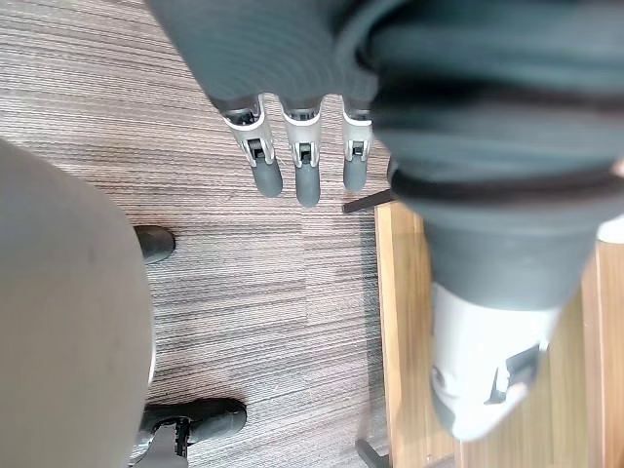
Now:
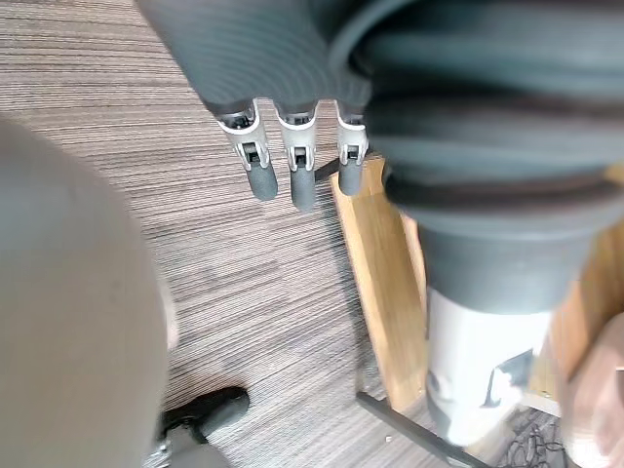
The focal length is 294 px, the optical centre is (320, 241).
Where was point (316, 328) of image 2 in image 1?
[329, 359]
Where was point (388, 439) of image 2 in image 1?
out of view
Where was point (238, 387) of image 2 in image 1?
[238, 401]
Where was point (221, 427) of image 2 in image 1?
[212, 438]
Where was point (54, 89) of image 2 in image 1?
[141, 85]
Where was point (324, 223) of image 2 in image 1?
[360, 252]
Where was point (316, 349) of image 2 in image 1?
[324, 381]
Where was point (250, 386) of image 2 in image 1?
[250, 403]
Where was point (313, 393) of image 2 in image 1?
[312, 428]
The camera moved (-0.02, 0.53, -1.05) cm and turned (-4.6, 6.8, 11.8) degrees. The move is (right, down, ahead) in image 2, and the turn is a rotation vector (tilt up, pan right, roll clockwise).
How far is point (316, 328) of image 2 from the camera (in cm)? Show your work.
In image 1: (329, 359)
Lens distortion: small
Corrected for the turn = (329, 359) rotated by (4.6, -6.8, -11.8) degrees = (315, 332)
Disparity in y = 332 - 328 = 4 px, too small to triangulate
Depth by eye ≈ 65.3 cm
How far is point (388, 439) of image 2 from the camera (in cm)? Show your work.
In image 1: out of view, so can't triangulate
Depth by eye ≈ 74.0 cm
